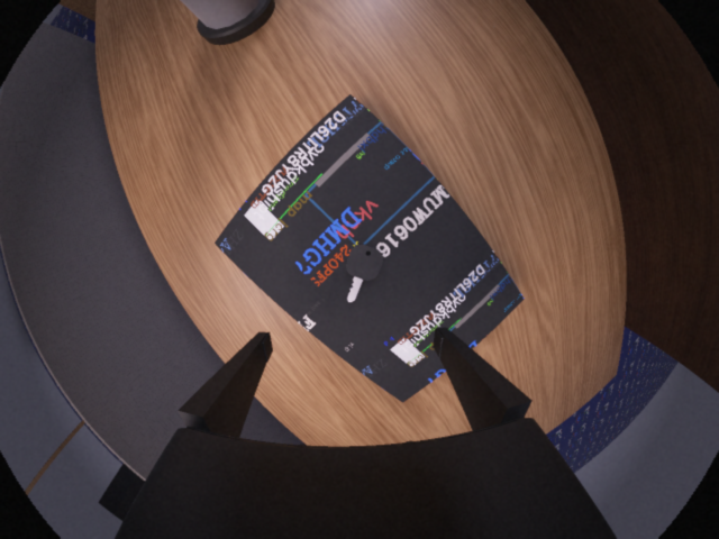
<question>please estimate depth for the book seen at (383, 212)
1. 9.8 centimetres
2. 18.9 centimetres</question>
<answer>2</answer>
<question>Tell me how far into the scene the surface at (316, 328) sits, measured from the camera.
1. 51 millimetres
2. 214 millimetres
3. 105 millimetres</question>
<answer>2</answer>
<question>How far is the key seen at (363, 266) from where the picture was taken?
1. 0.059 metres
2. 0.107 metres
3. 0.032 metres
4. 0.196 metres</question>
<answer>4</answer>
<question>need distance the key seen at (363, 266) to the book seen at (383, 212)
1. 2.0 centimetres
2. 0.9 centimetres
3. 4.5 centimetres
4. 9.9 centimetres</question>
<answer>3</answer>
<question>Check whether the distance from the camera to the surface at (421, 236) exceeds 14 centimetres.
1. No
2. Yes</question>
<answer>2</answer>
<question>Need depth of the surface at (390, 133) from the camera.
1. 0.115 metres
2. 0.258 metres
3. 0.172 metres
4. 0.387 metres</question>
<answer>3</answer>
